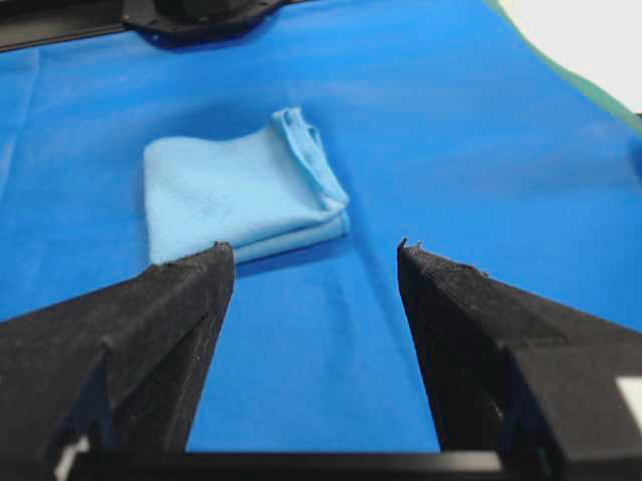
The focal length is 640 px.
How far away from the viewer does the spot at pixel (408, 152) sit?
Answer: 0.54 m
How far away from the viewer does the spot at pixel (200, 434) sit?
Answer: 0.36 m
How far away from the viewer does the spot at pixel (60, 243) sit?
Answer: 0.50 m
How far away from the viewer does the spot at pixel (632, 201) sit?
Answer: 0.47 m
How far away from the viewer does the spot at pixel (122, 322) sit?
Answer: 0.10 m
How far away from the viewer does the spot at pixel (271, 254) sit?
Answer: 0.46 m
